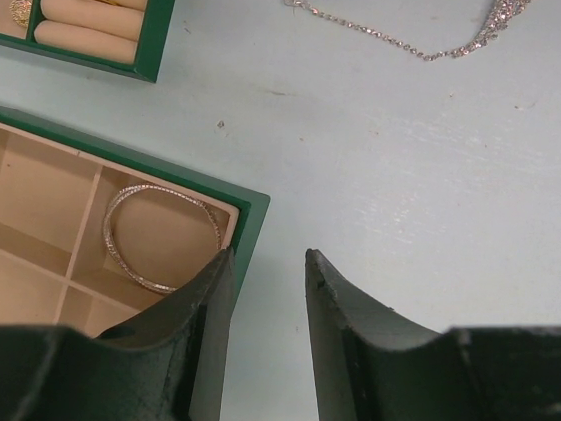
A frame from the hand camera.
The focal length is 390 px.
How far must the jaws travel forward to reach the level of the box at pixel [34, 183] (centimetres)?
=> 8.4
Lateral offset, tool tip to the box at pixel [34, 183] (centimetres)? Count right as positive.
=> -14.4
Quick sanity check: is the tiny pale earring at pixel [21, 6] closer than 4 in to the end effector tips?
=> Nope
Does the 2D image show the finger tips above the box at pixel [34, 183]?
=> Nope
